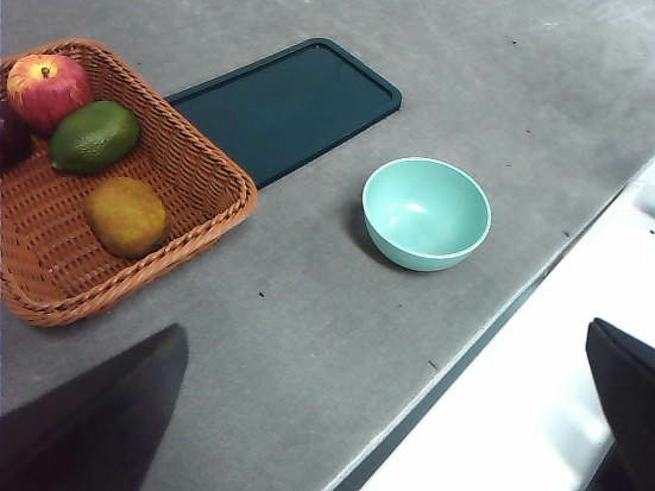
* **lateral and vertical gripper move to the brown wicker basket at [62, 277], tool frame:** 10 in left, 5 in down
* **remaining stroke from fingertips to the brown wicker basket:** 11 in
